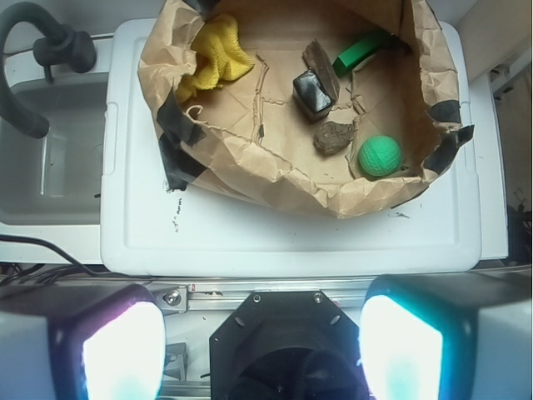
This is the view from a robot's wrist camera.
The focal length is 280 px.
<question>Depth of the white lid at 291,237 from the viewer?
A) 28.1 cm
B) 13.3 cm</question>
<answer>A) 28.1 cm</answer>
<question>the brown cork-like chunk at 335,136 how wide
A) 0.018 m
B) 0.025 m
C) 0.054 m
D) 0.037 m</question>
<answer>D) 0.037 m</answer>
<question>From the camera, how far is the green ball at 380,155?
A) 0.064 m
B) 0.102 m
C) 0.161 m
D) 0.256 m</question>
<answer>D) 0.256 m</answer>
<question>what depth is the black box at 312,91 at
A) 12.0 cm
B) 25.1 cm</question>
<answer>B) 25.1 cm</answer>
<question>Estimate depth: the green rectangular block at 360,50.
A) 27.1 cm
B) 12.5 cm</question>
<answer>A) 27.1 cm</answer>
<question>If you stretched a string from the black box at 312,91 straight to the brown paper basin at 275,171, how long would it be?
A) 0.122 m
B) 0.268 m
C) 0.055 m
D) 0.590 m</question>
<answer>A) 0.122 m</answer>
